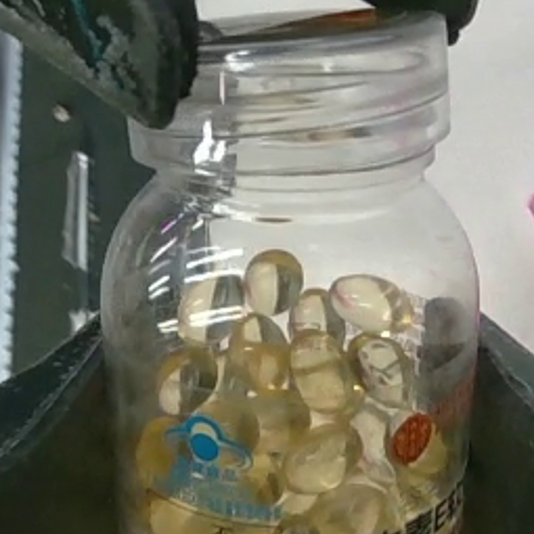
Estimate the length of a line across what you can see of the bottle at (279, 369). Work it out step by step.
True size ≈ 4.5 cm
Endpoints: (111, 382), (474, 356)
Size in the image = √((474 - 111)² + (382 - 356)²) = 364 px
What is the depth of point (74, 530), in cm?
9.4
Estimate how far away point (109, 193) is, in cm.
45.9
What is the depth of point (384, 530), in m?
0.095
